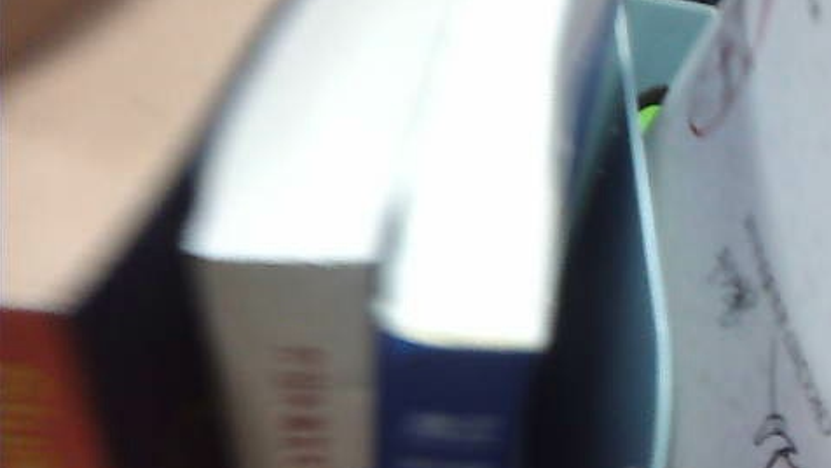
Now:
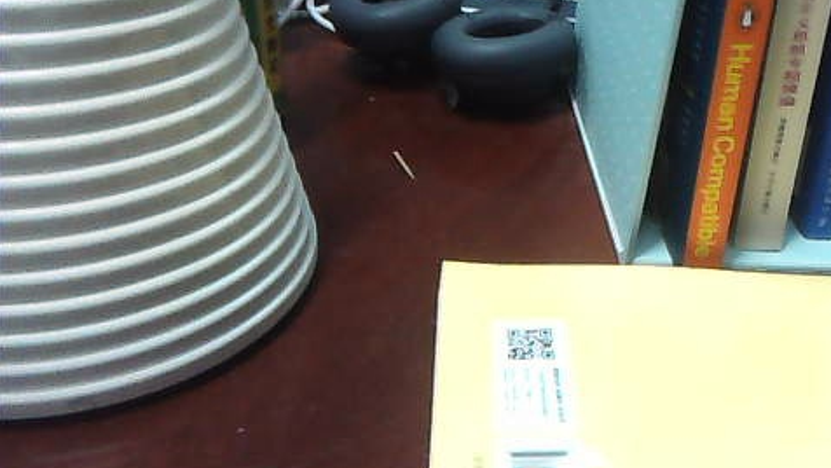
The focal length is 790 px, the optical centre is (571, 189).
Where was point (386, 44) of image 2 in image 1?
out of view
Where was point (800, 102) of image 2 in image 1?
out of view
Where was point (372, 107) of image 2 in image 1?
out of view
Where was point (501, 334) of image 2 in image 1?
out of view
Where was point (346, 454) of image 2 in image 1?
out of view
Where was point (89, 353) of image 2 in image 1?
out of view
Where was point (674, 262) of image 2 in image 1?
out of view
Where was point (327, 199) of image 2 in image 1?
out of view
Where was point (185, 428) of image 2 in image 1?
out of view
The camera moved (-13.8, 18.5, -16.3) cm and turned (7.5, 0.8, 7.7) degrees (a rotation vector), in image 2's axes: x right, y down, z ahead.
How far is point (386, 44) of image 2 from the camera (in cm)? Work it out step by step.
Same point in image 1: out of view, so can't triangulate
Estimated depth ~ 47.3 cm
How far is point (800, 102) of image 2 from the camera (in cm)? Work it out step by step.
Same point in image 1: out of view, so can't triangulate
Estimated depth ~ 32.3 cm
